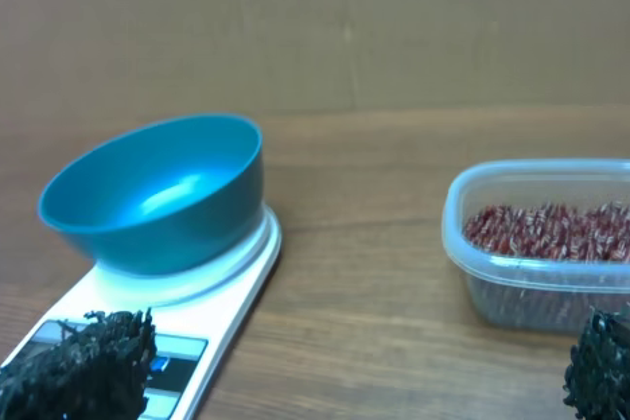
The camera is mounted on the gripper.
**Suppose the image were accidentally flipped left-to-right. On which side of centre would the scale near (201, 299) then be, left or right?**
Right.

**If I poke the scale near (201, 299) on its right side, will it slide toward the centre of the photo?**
No.

